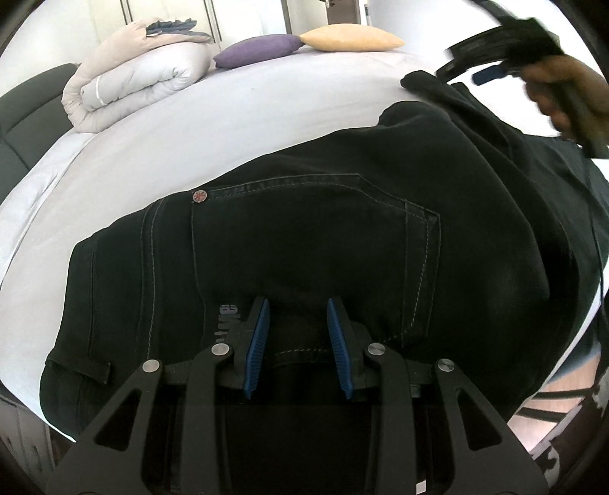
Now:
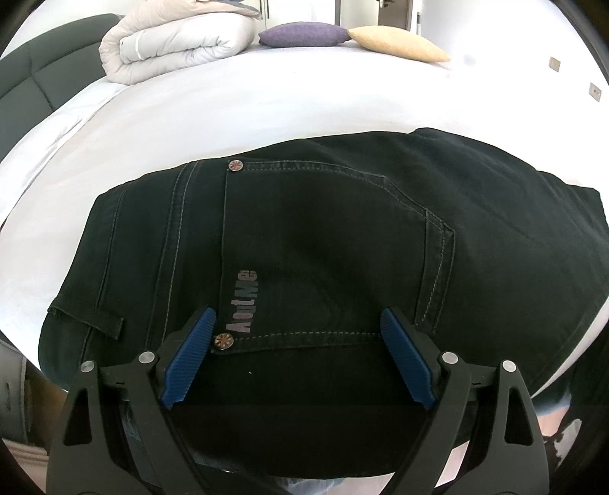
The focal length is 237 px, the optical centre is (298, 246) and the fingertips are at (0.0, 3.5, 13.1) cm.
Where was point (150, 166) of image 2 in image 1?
[123, 211]
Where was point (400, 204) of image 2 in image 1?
[375, 202]
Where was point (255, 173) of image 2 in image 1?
[220, 200]
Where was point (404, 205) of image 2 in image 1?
[378, 203]
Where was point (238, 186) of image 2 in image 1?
[204, 217]
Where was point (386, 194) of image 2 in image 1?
[358, 194]
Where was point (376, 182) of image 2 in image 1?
[347, 184]
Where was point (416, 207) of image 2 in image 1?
[393, 201]
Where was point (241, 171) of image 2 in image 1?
[205, 201]
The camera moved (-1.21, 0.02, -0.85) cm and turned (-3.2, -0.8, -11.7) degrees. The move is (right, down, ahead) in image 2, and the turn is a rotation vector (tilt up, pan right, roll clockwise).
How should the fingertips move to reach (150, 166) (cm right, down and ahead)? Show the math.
In image 1: (123, 211)
Lens distortion: too large to triangulate
Depth ≈ 25.1 cm
Right of the camera ≈ -19.3 cm
Down from the camera ≈ -10.3 cm
Offset = (right, down, depth) − fingertips = (-19.3, -10.3, 25.1) − (0.0, 3.5, 13.1) = (-19.3, -13.8, 12.0) cm
If I closed now, would that point be between the fingertips? no
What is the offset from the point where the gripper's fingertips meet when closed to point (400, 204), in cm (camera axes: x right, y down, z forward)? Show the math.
In image 1: (375, 202)
Lens distortion: too large to triangulate
Depth ≈ 13.7 cm
Right of the camera ≈ 6.4 cm
Down from the camera ≈ -2.6 cm
Offset = (right, down, depth) − fingertips = (6.4, -2.6, 13.7) − (0.0, 3.5, 13.1) = (6.4, -6.1, 0.6) cm
If I closed now, would that point be between the fingertips? no
